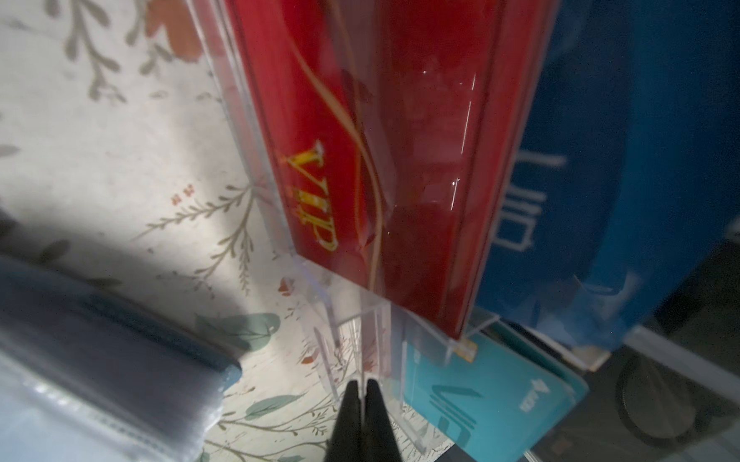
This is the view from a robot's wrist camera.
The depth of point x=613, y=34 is 3.7 centimetres.
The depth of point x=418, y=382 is 12.5 centimetres.
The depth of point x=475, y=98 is 3.8 centimetres.
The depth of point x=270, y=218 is 8.6 centimetres.
